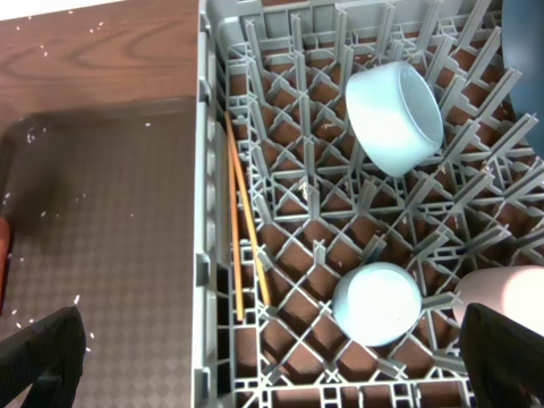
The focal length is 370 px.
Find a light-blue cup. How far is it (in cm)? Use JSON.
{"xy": [379, 299], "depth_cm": 28.8}
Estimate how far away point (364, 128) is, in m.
0.35
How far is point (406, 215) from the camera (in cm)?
40.2
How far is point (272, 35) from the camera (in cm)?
50.2
